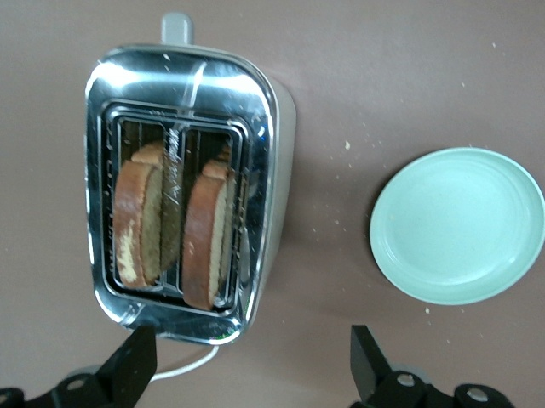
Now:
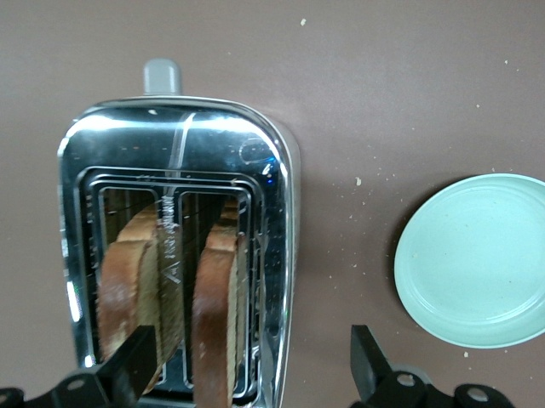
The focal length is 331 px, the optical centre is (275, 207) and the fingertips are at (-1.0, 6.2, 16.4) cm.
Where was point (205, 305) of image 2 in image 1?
[196, 215]
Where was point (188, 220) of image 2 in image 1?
[190, 155]
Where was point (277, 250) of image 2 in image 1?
[260, 183]
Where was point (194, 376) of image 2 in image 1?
[183, 272]
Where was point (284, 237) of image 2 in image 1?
[267, 173]
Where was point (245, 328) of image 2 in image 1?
[229, 247]
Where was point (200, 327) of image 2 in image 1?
[191, 231]
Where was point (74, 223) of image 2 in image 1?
[95, 147]
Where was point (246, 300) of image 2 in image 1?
[231, 223]
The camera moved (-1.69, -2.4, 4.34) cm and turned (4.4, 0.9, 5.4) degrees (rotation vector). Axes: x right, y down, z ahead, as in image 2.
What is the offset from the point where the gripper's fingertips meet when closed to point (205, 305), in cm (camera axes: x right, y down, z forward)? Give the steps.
In image 1: (196, 215)
Lens distortion: small
Without the rotation = (196, 215) rotated by (-4.4, -0.9, -5.4) degrees = (192, 248)
Disparity in y = 248 − 305 = -57 px
Pixels from centre = 248 − 207 = 41 px
Depth = (focal length × move down − pixels from centre × move ahead) / disparity = (331 × (-2.4) − 41 × 4.34) / (-57) = (-794.4 − 177.94) / (-57) = -972.34 / (-57) = 17.1 cm
Right of the camera = (x − centre x) × depth / focal length = (205 − 275) × 17.1 / 331 = -3.6 cm
Down from the camera = (y − centre y) × depth / focal length = (305 − 207) × 17.1 / 331 = 5.1 cm
Offset = (right, down, depth) − fingertips = (-3.6, 5.1, 17.1) − (-1.0, 6.2, 16.4) = (-2.6, -1.1, 0.7) cm
Is that point where the fingertips would close? maybe
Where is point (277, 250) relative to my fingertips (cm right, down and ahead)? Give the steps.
In image 1: (260, 183)
Lens distortion: small
Without the rotation = (260, 183) rotated by (-4.4, -0.9, -5.4) degrees = (254, 210)
Disparity in y = 210 − 250 = -40 px
Pixels from centre = 210 − 207 = 3 px
Depth = (focal length × move down − pixels from centre × move ahead) / disparity = (331 × (-2.4) − 3 × 4.34) / (-40) = (-794.4 − 13.02) / (-40) = -807.42 / (-40) = 20.2 cm
Right of the camera = (x − centre x) × depth / focal length = (277 − 275) × 20.2 / 331 = 0.1 cm
Down from the camera = (y − centre y) × depth / focal length = (250 − 207) × 20.2 / 331 = 2.6 cm
Offset = (right, down, depth) − fingertips = (0.1, 2.6, 20.2) − (-1.0, 6.2, 16.4) = (1.1, -3.6, 3.8) cm
Is that point where the fingertips would close? no
